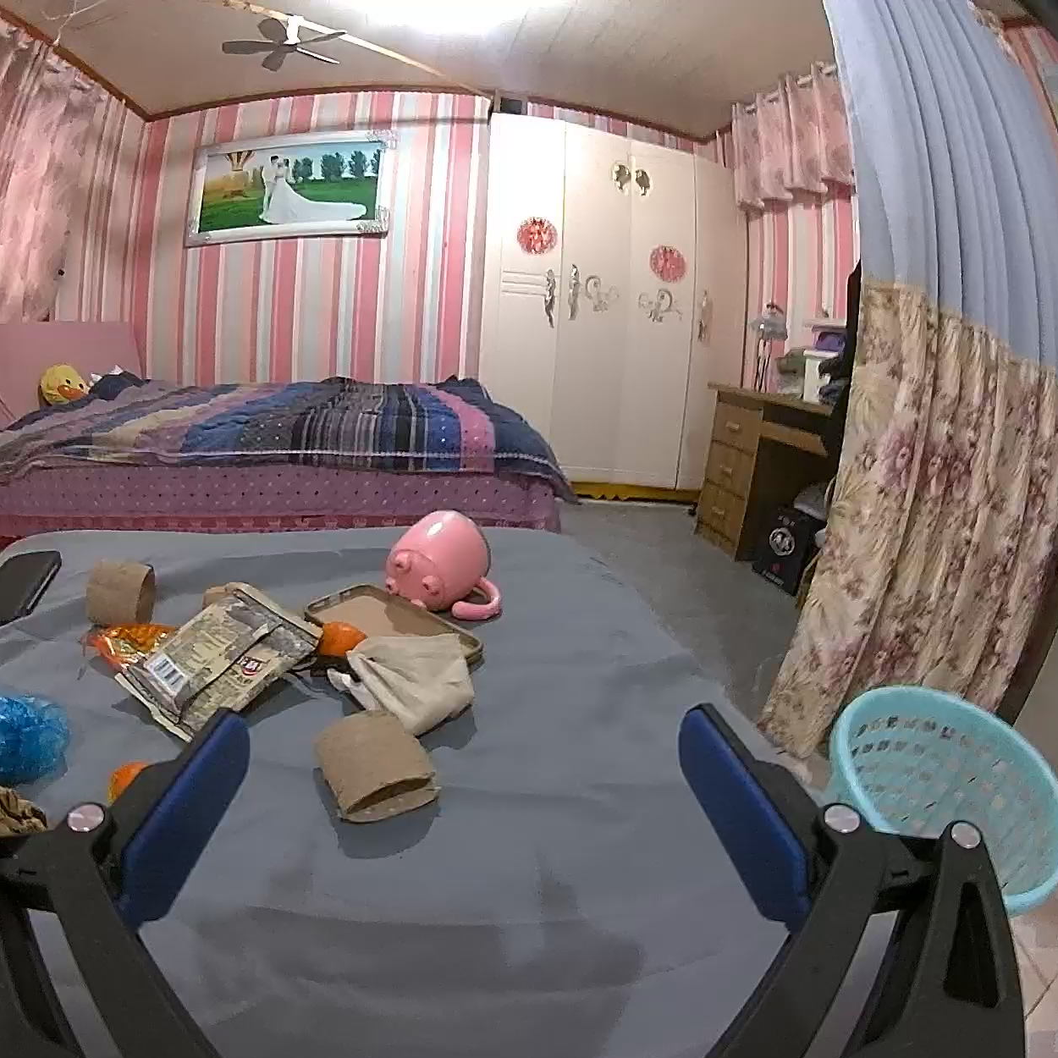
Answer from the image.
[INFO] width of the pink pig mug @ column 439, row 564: 0.10 meters
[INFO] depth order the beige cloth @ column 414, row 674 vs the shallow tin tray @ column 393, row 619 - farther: The shallow tin tray
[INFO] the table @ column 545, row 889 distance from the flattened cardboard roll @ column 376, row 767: 0.10 meters
